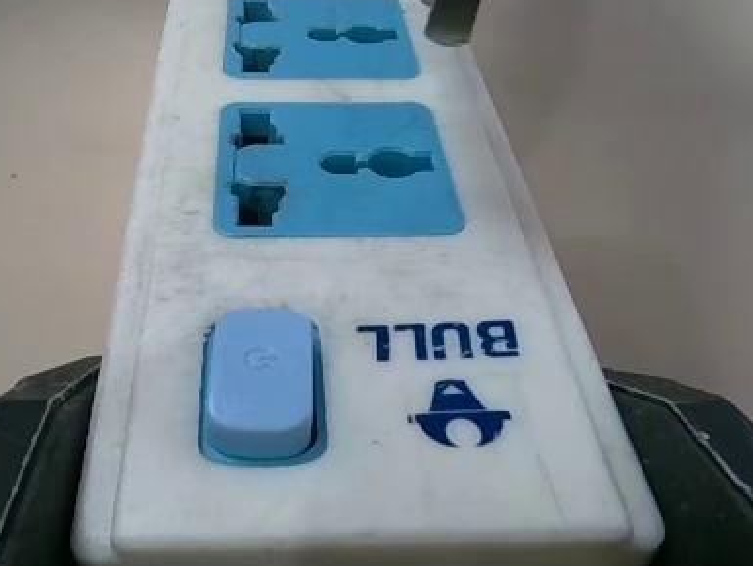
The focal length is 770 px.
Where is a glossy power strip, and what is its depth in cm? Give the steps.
Location: (337, 237)
Opposite edges: (122, 269), (590, 347)
Size in the image = sqrt((590 - 122)**2 + (347 - 269)**2) = 474 px
Physical size ~ 5.2 cm
Distance from the camera = focal length * physical size / size in the image = 770 * 5.2 / 474 = 8.4 cm
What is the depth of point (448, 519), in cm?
6.7
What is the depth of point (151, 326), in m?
0.082
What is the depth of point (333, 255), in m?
0.091
